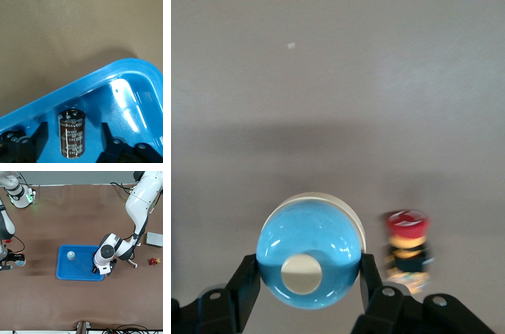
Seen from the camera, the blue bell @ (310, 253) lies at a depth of 130 millimeters.
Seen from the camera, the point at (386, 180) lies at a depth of 279 millimeters.
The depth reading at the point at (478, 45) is 245 millimeters.
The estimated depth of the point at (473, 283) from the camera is 293 millimeters.
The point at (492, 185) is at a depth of 269 millimeters.
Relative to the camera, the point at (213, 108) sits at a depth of 280 millimeters.
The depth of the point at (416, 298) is 305 millimeters.
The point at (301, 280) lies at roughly 126 millimeters from the camera.
